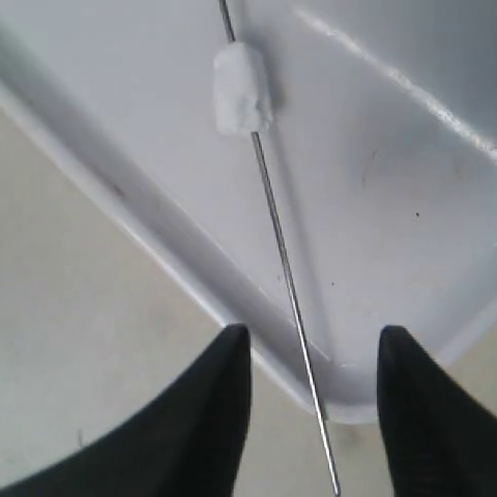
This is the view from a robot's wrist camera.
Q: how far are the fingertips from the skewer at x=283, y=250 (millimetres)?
72 mm

